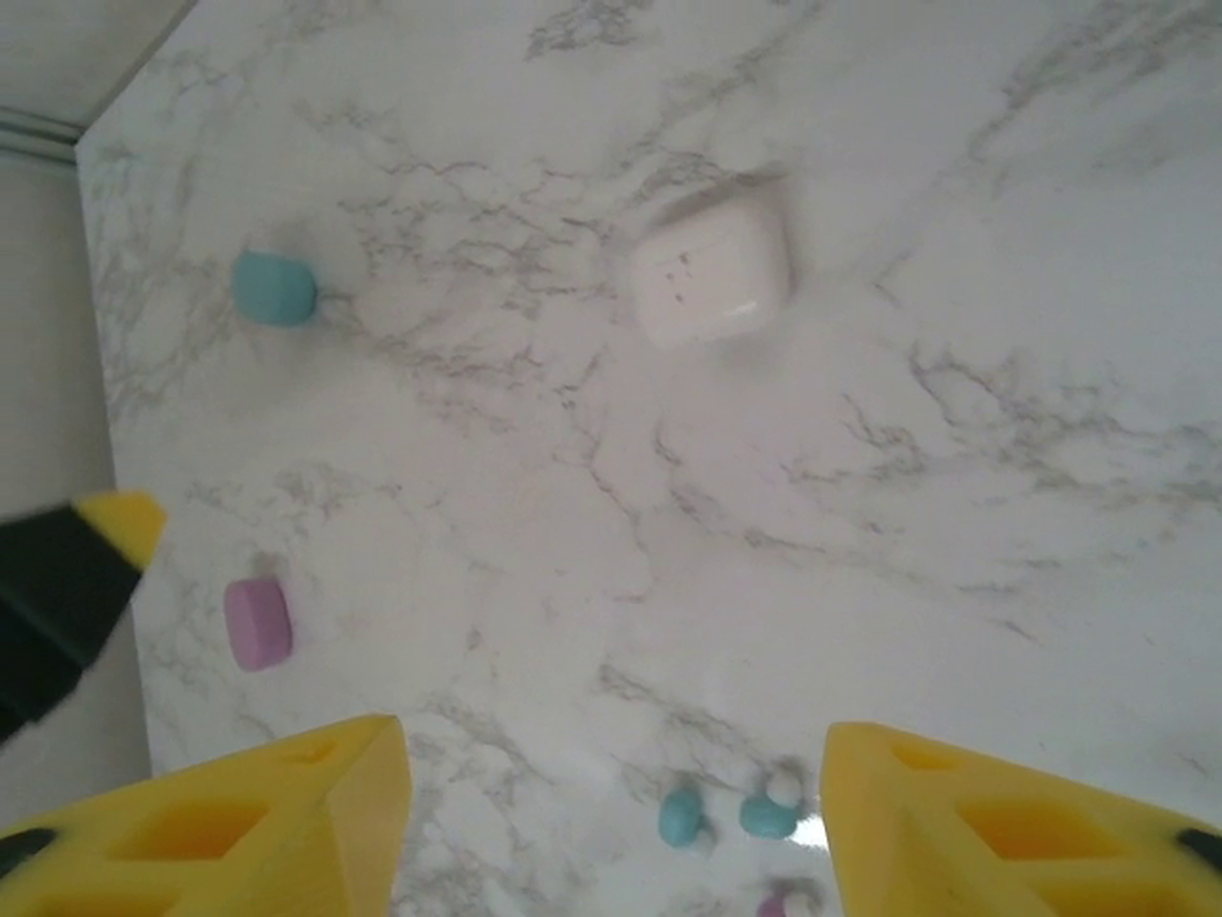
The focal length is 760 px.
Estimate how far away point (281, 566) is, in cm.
49.1
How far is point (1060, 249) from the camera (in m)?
0.21
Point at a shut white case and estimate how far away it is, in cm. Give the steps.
Position in the image: (707, 277)
Opposite edges: (632, 291), (791, 251)
Span in pixels = sqrt((791 - 632)^2 + (291 - 251)^2) = 164 px
True span ≈ 5.7 cm
Distance from the camera = focal length * true span / span in pixels = 760 * 5.7 / 164 = 26.4 cm
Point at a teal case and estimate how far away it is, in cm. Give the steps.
Position in the image: (277, 289)
Opposite edges: (268, 323), (279, 257)
Span in pixels = sqrt((279 - 268)^2 + (323 - 257)^2) = 67 px
True span ≈ 3.8 cm
Distance from the camera = focal length * true span / span in pixels = 760 * 3.8 / 67 = 43.1 cm
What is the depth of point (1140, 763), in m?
0.20
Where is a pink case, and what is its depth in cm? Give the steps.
Position in the image: (254, 623)
Opposite edges: (248, 580), (268, 668)
Span in pixels = sqrt((268 - 248)^2 + (668 - 580)^2) = 90 px
True span ≈ 5.7 cm
Distance from the camera = focal length * true span / span in pixels = 760 * 5.7 / 90 = 48.1 cm
